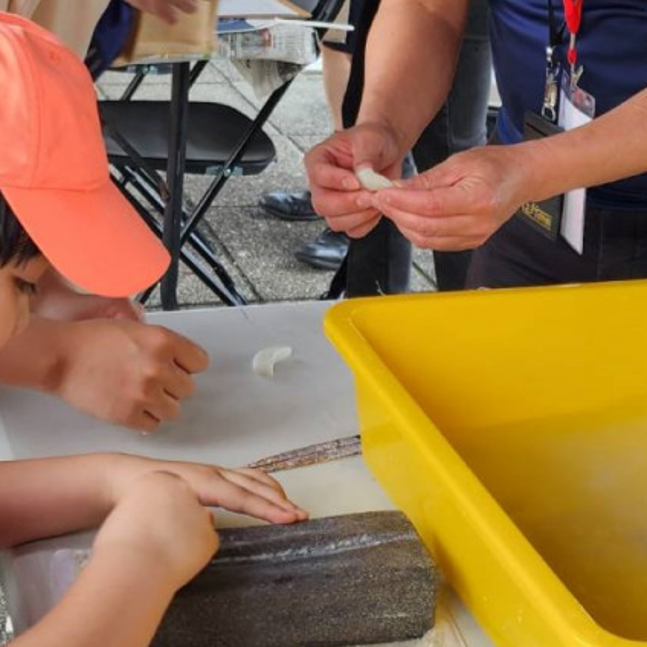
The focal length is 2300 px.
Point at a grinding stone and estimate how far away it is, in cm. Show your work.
Pixel: (302, 592)
Opposite edges: (156, 632), (431, 563)
Size in pixels = sqrt((431 - 156)^2 + (632 - 563)^2) = 284 px
Real size ≈ 18.0 cm
Distance = focal length * real size / size in pixels = 2300 * 18.0 / 284 = 145.8 cm
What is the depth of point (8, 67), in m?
1.429
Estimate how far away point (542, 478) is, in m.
1.643
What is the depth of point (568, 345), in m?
1.751
